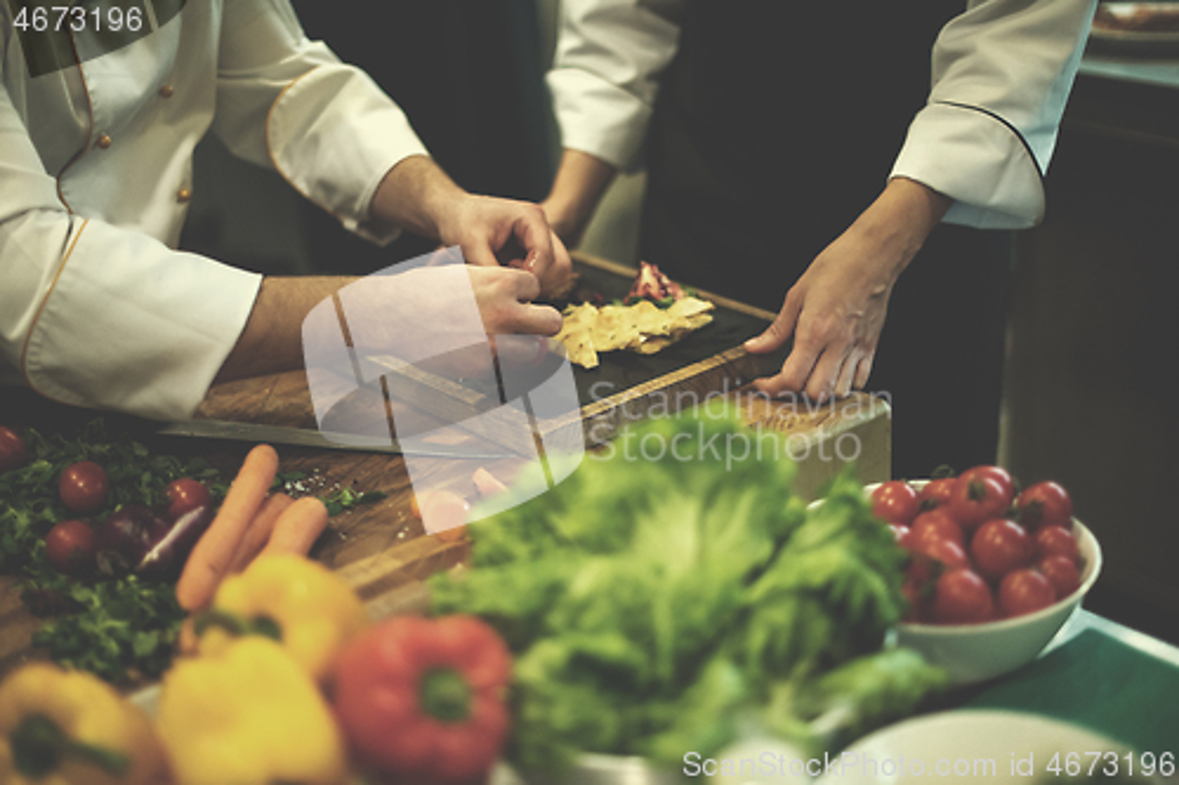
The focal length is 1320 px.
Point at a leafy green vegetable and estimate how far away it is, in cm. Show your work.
Pixel: (687, 599)
Edges: (432, 590), (899, 609)
Size in pixels = √((899 − 432)² + (609 − 590)²) = 467 px
Actual size ≈ 22.7 cm
Distance from the camera = focal length × actual size ÷ size in pixels = 1320 × 22.7 ÷ 467 = 64.2 cm
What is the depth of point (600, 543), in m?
0.662
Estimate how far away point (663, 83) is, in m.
1.498
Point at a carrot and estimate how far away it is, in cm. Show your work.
Pixel: (227, 529)
Edges: (185, 609), (269, 446)
Size in pixels = √((269 − 185)² + (609 − 446)²) = 183 px
Actual size ≈ 12.1 cm
Distance from the camera = focal length × actual size ÷ size in pixels = 1320 × 12.1 ÷ 183 = 87.3 cm
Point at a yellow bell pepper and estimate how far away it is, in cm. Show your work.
Pixel: (284, 611)
Edges: (199, 614), (364, 614)
Size in pixels = 364 − 199 = 165 px
Actual size ≈ 8.2 cm
Distance from the camera = focal length × actual size ÷ size in pixels = 1320 × 8.2 ÷ 165 = 65.6 cm
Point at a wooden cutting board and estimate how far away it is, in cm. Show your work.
Pixel: (593, 387)
Edges: (328, 425), (781, 354)
Size in pixels = √((781 − 328)² + (425 − 354)²) = 459 px
Actual size ≈ 38.0 cm
Distance from the camera = focal length × actual size ÷ size in pixels = 1320 × 38.0 ÷ 459 = 109.3 cm
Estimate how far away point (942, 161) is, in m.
1.068
